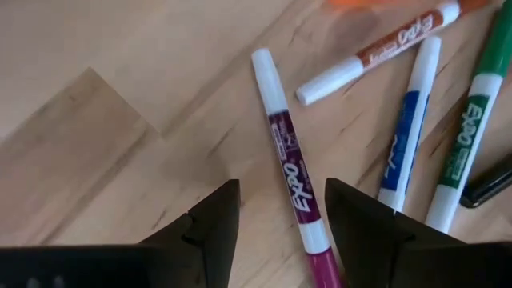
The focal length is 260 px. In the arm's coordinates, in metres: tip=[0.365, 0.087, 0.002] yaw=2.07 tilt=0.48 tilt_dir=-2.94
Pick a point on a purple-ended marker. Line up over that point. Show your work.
Purple-ended marker: pixel (286, 164)
Going straight down, the gripper lands at: (282, 187)
Offset right in the picture: about 0.001 m
Offset up in the picture: about 0.011 m
Picture right, in the arm's axes = (cos(yaw), sin(yaw)) = (cos(2.07), sin(2.07)) = (-0.479, 0.878)
Picture up, in the arm's axes = (-sin(yaw), cos(yaw)) = (-0.878, -0.479)
Move = offset right * picture right + offset up * picture up = 0.001 * (-0.479, 0.878) + 0.011 * (-0.878, -0.479) = (-0.010, -0.004) m
Goal = tip + move = (0.365, 0.087) + (-0.010, -0.004) = (0.355, 0.083) m
Distance to move = sqrt((-0.010)^2 + (-0.004)^2) = 0.011 m
Lined up already (within 0.02 m)? 0.011 < 0.02, so yes
